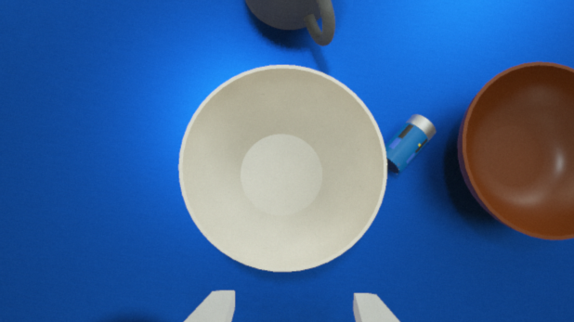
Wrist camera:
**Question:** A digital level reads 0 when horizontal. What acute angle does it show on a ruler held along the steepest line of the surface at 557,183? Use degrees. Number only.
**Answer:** 34

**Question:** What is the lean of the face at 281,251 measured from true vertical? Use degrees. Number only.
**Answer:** 25

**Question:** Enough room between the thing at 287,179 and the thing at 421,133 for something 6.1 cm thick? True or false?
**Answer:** false

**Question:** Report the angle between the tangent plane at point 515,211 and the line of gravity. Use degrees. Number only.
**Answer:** 48

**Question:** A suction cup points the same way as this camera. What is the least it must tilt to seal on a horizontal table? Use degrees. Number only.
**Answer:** 8

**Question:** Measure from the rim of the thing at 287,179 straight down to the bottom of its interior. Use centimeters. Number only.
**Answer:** 7.0

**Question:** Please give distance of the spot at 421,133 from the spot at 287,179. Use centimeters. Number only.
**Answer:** 12.3

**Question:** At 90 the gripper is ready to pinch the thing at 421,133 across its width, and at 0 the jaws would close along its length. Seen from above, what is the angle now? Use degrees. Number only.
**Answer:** 48

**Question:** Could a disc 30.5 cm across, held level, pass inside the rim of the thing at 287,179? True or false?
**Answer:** false

